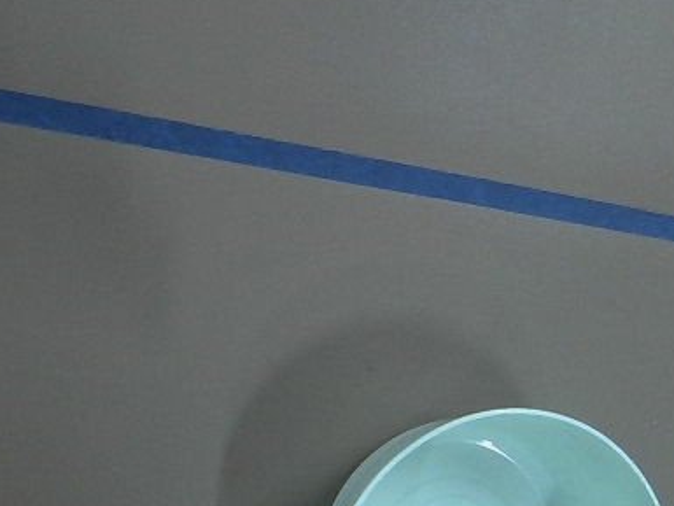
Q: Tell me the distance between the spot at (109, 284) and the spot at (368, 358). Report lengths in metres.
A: 0.088
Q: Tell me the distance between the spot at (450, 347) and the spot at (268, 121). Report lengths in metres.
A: 0.099
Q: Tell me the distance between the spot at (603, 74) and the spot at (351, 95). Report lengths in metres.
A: 0.097
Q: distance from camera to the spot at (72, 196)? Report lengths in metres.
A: 0.252
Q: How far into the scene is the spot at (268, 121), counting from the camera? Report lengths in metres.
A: 0.269
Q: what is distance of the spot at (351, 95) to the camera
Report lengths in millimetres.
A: 276
